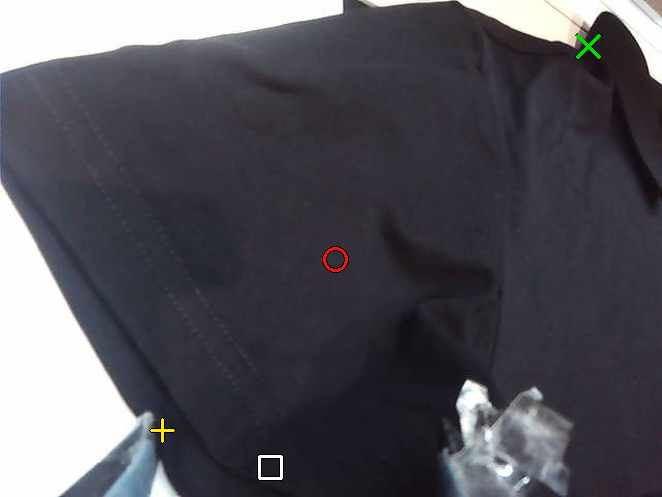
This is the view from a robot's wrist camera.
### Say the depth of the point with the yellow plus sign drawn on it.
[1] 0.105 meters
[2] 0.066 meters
1

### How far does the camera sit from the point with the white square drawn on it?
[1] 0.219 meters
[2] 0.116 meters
2

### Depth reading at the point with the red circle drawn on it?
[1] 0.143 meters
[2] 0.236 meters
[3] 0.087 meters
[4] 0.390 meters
1

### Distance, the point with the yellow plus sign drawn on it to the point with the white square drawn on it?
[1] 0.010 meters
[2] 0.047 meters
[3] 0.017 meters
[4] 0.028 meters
4

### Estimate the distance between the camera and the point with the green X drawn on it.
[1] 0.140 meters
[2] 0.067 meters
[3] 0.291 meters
3

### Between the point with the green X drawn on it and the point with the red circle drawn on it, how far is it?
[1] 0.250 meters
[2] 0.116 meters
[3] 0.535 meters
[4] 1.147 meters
1

